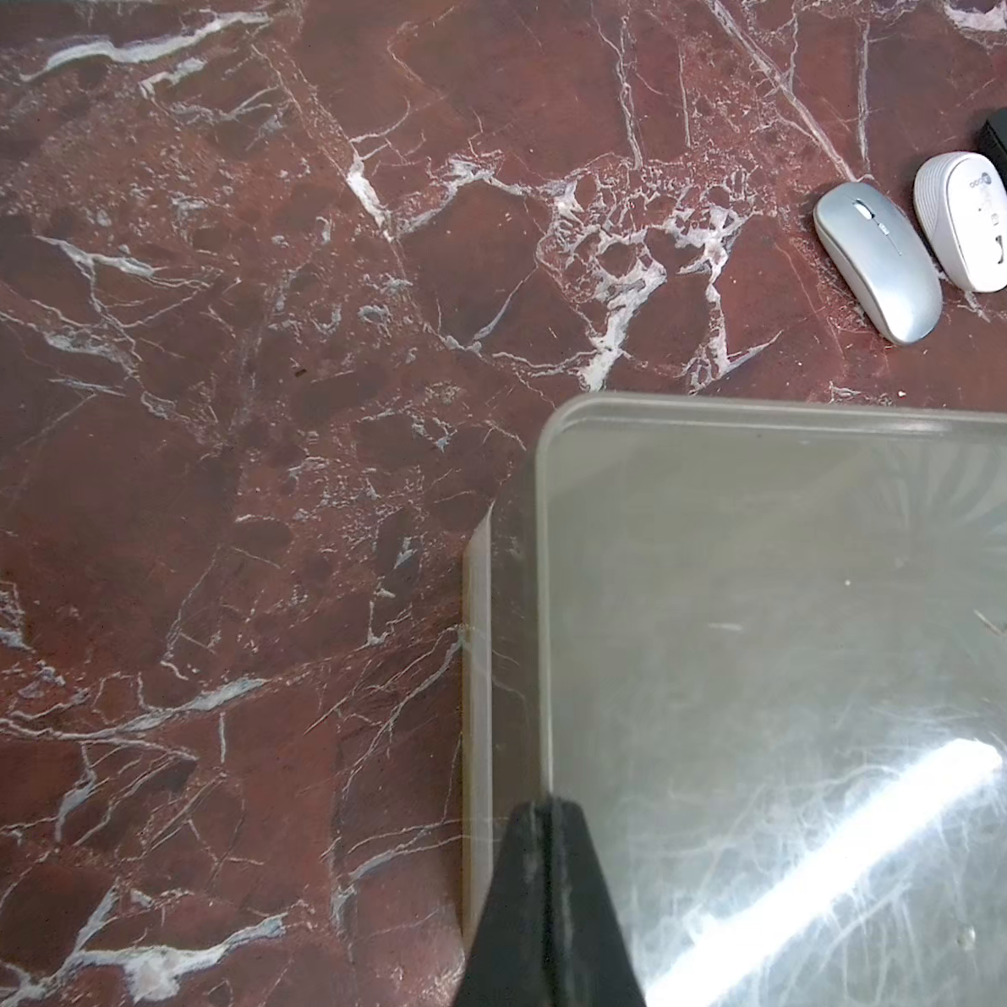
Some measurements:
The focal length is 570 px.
How much jaw opening does the silver mouse at pixel (x=864, y=230) require?
0.057 m.

What does the silver mouse at pixel (x=864, y=230) measure lengthwise?
0.110 m.

How distant is the silver mouse at pixel (x=864, y=230) from the white mouse at pixel (x=960, y=199)?
0.080 m.

